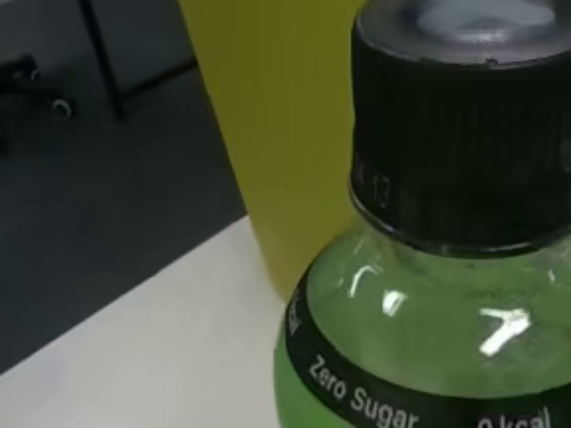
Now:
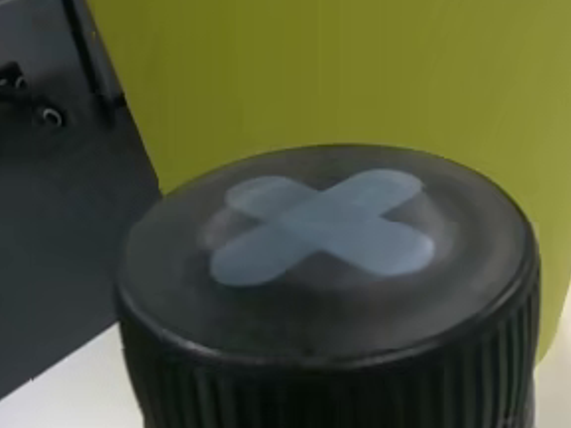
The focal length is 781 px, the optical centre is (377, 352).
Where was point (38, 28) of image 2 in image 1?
[51, 22]
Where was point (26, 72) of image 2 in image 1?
[40, 64]
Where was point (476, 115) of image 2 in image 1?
hidden
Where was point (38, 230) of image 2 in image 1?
[56, 217]
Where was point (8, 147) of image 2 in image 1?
[25, 137]
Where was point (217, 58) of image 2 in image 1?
out of view
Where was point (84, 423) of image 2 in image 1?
[147, 346]
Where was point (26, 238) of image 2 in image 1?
[44, 225]
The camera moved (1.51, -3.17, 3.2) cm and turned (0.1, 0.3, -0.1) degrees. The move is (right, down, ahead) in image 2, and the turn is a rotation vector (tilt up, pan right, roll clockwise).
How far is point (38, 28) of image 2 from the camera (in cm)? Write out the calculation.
In image 1: (51, 22)
Lens distortion: small
Corrected for the turn = (51, 22) rotated by (-0.1, -0.3, 0.1) degrees = (47, 22)
Disparity in x = 47 - 38 = 9 px, too small to triangulate
Depth by eye ≈ 246.9 cm
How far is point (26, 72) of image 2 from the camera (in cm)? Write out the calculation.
In image 1: (40, 64)
Lens distortion: small
Corrected for the turn = (40, 64) rotated by (-0.1, -0.3, 0.1) degrees = (36, 64)
Disparity in x = 36 - 26 = 10 px
Pixels from centre = 36 - 377 = -341 px
Depth = (focal length · move right - pixels from centre · move ahead) / disparity = (781 · 1.51 - (-341) · 3.2) / 10 = (1179.31 - (-1091.2)) / 10 = 2270.51 / 10 = 227.1 cm
